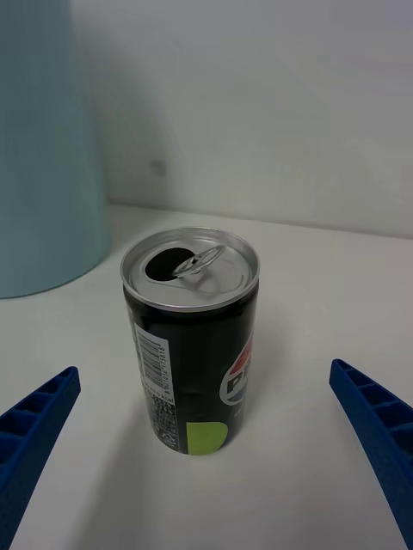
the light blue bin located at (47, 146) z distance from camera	23 cm
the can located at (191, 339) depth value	12 cm
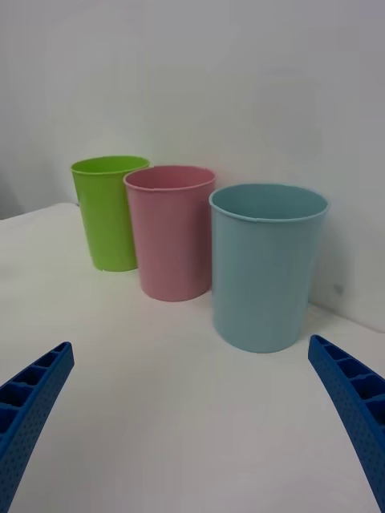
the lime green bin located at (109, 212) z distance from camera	63 cm
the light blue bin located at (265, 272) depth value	41 cm
